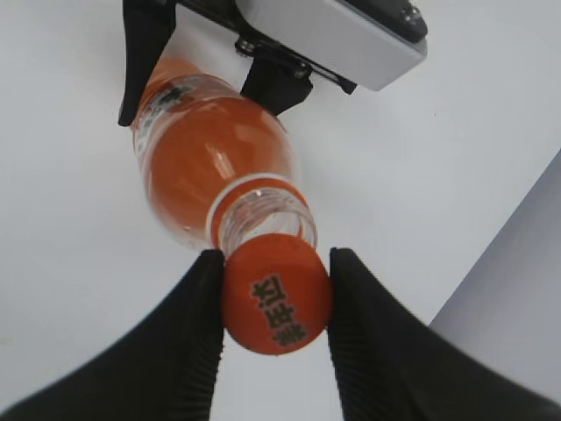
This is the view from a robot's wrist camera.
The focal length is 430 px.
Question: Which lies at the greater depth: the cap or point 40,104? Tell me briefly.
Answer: Point 40,104 sits farther back.

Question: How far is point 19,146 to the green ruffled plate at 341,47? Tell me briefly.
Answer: This photo doesn't show any green ruffled plate.

